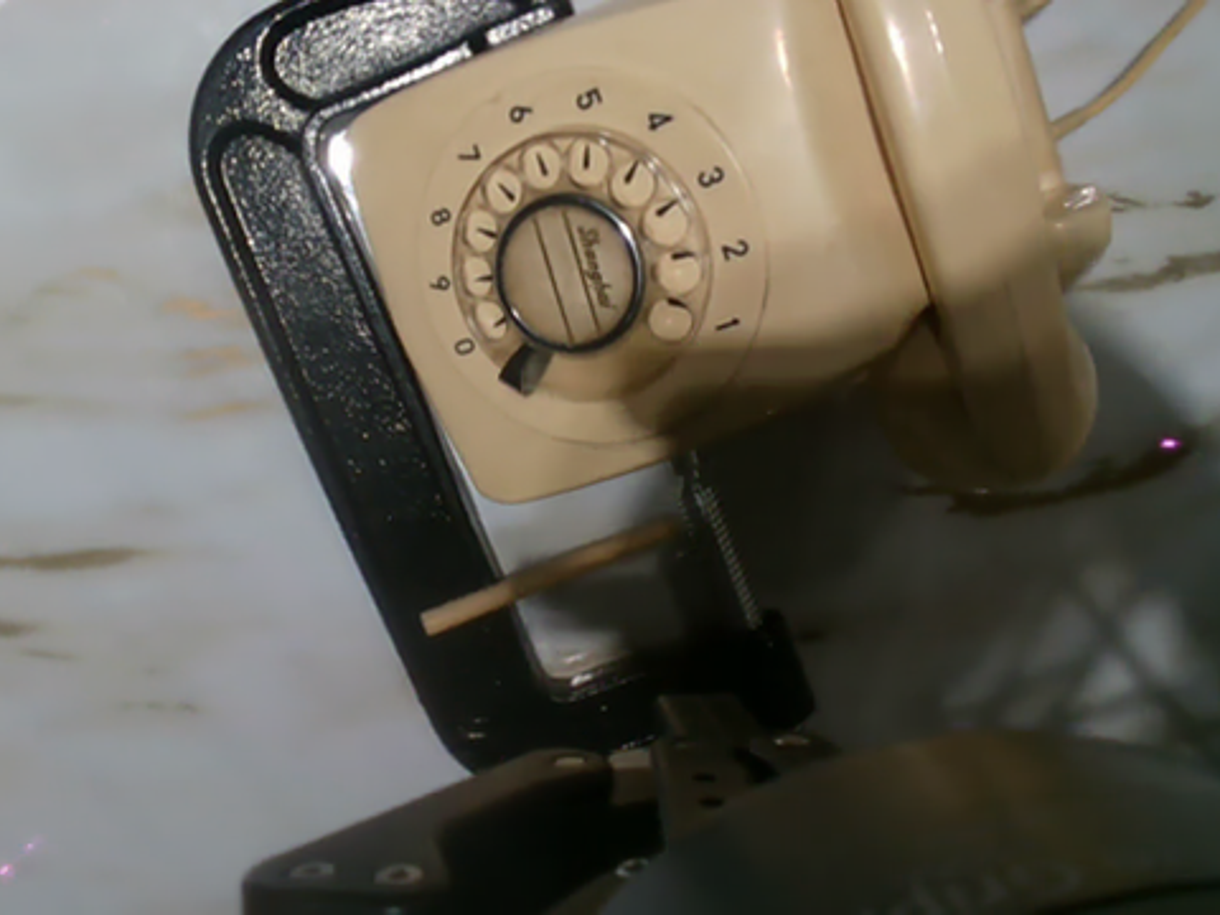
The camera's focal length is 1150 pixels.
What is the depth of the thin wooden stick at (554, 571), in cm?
42.2
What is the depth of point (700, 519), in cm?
40.7
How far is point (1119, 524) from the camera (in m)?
0.435
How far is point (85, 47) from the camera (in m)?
0.393
